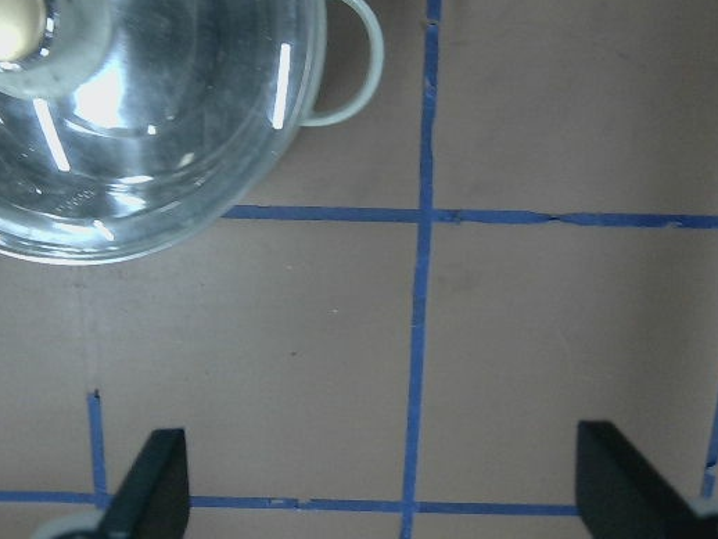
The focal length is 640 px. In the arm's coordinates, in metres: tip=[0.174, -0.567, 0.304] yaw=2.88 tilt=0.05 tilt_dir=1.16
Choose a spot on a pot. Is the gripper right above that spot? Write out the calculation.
Pot: pixel (107, 40)
Where the gripper would land: (350, 219)
Offset right in the picture ≈ -0.105 m
Offset up in the picture ≈ 0.111 m
Picture right, in the arm's axes = (cos(yaw), sin(yaw)) = (cos(2.88), sin(2.88)) = (-0.966, 0.259)
Picture up, in the arm's axes = (-sin(yaw), cos(yaw)) = (-0.259, -0.966)
Move = offset right × picture right + offset up × picture up = -0.105 × (-0.966, 0.259) + 0.111 × (-0.259, -0.966) = (0.073, -0.134) m
Target = tip + move = (0.174, -0.567) + (0.073, -0.134) = (0.247, -0.701) m
Length of the move = √(0.073² + (-0.134)²) = 0.153 m
Lined up (within 0.02 m)? 0.153 ≥ 0.02, so no
